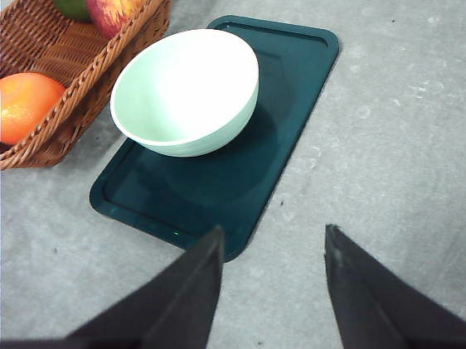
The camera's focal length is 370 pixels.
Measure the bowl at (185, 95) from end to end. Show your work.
Actual size ~ 12.5 cm
Edge pixels: (112, 92), (257, 92)
Size in the image = 257 - 112 = 145 px
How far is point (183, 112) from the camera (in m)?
0.368
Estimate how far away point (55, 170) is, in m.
0.381
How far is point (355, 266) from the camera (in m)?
0.094
